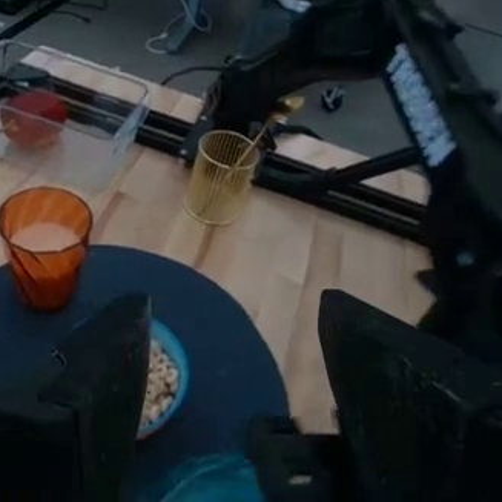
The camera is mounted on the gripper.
Question: Before I do anything, I need to know how wide the gold holder is.
(A) 8.0 centimeters
(B) 4.4 centimeters
Answer: (A) 8.0 centimeters

Question: Please tell me how long the gold holder is.
(A) 12.9 centimeters
(B) 8.8 centimeters
Answer: (A) 12.9 centimeters

Question: How far is the gold holder from where the picture was taken?
(A) 63.5 centimeters
(B) 131.9 centimeters
Answer: (A) 63.5 centimeters

